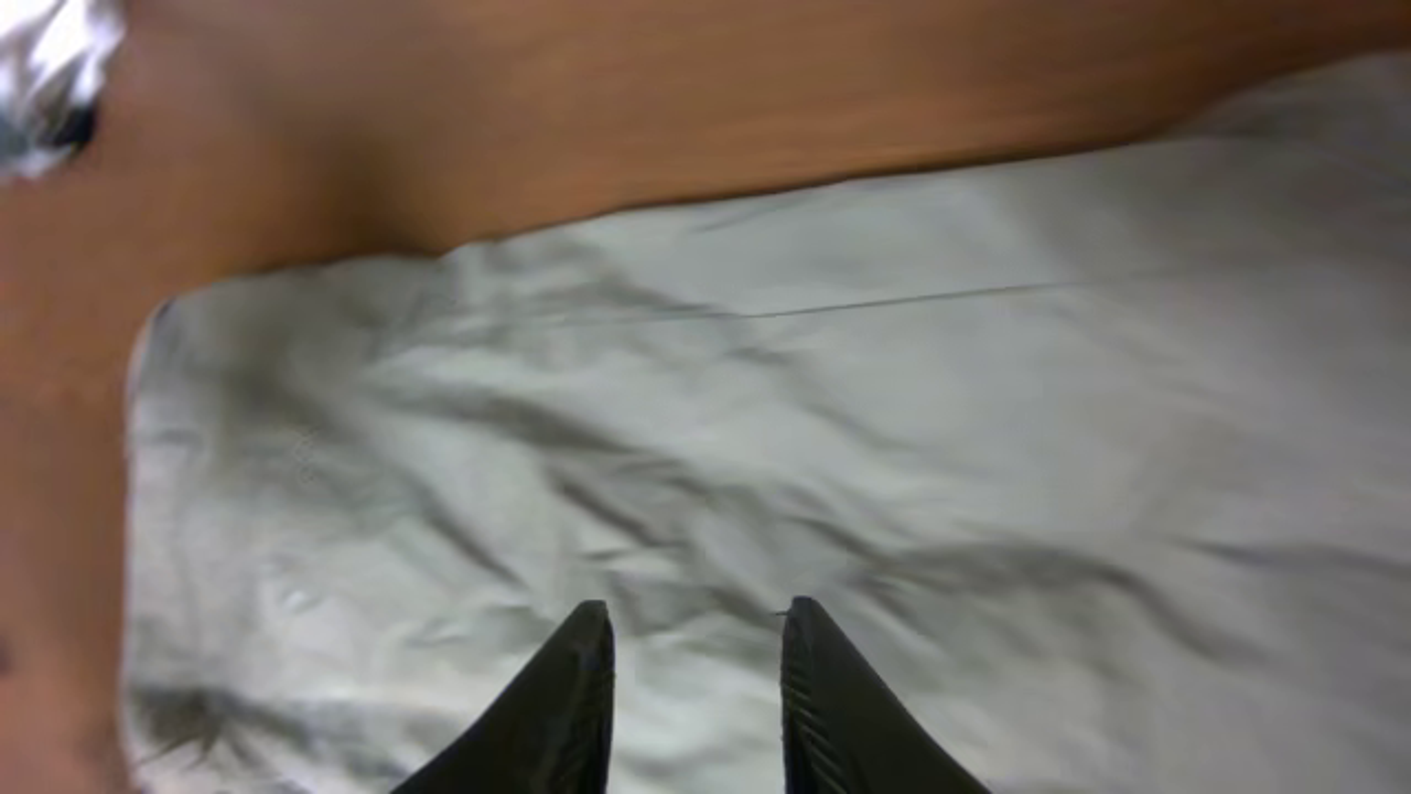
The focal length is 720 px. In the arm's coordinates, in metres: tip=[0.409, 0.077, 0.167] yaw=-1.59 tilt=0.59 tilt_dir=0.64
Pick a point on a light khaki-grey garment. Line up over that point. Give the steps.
Light khaki-grey garment: at (993, 404)
Where the gripper would land: (887, 504)
Error right in the image ≈ 0.035 m
Error up in the image ≈ 0.036 m
Image right, in the arm's axes = (cos(yaw), sin(yaw)) = (cos(-1.59), sin(-1.59)) = (-0.019, -1.000)
Image up, in the arm's axes = (-sin(yaw), cos(yaw)) = (1.000, -0.019)
Move = error right · image right + error up · image up = 0.035 · (-0.019, -1.000) + 0.036 · (1.000, -0.019) = (0.035, -0.036) m
Target = tip + move = (0.409, 0.077) + (0.035, -0.036) = (0.444, 0.041) m
Distance to move = √(0.035² + (-0.036)²) = 0.050 m
Already lined up (within 0.02 m)? 0.050 ≥ 0.02, so no
